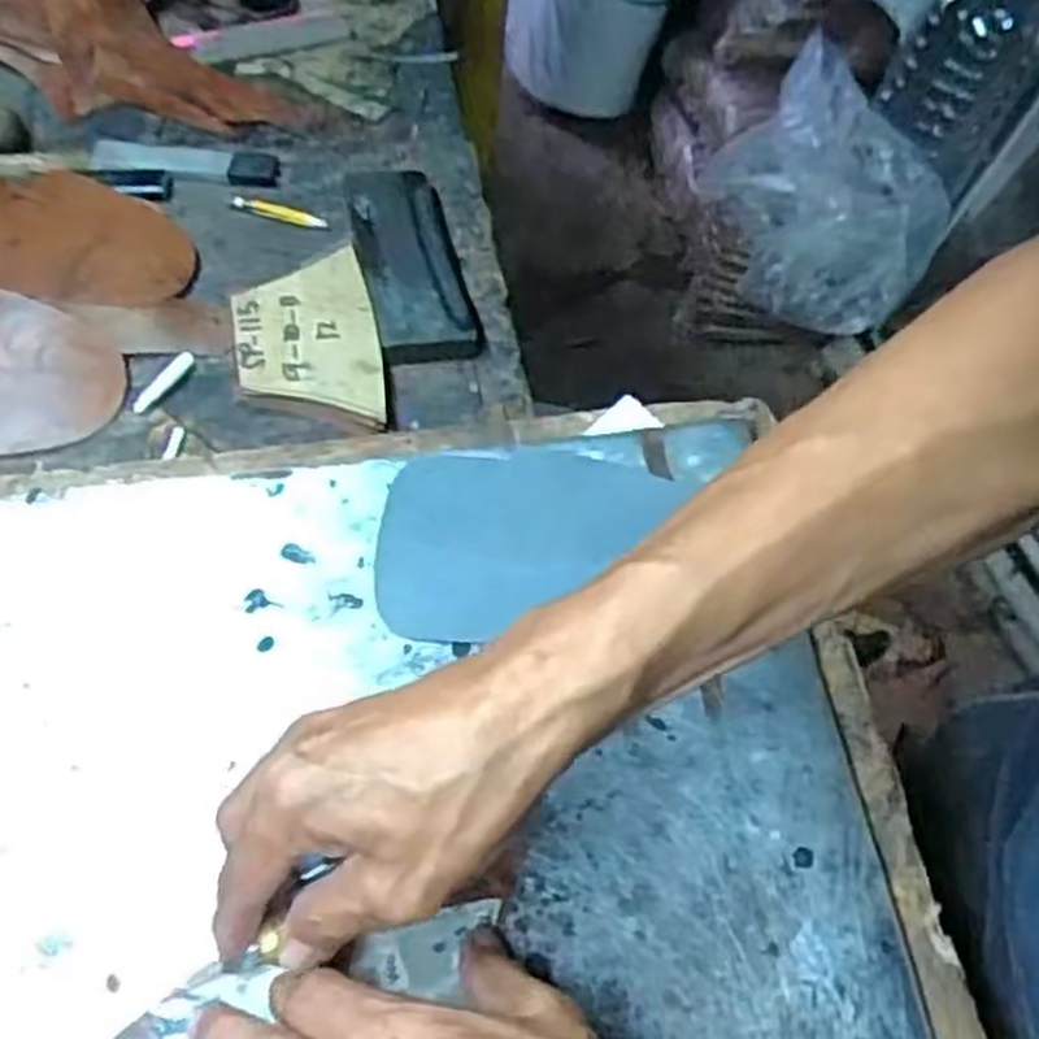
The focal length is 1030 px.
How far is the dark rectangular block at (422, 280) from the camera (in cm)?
59.2
